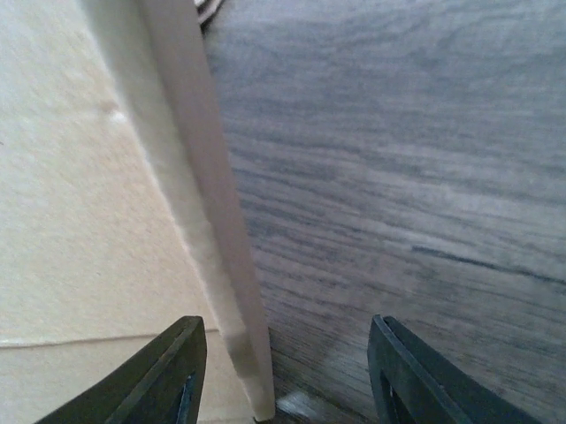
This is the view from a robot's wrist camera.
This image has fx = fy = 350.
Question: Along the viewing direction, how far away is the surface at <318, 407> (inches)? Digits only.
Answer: 4.1

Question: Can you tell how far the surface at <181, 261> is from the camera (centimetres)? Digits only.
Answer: 9.2

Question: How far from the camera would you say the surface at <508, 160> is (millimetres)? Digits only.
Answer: 110

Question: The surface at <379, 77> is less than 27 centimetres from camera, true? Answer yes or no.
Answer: Yes.

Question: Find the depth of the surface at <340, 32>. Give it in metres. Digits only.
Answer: 0.161

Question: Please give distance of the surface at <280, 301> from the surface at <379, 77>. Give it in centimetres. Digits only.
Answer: 9.9

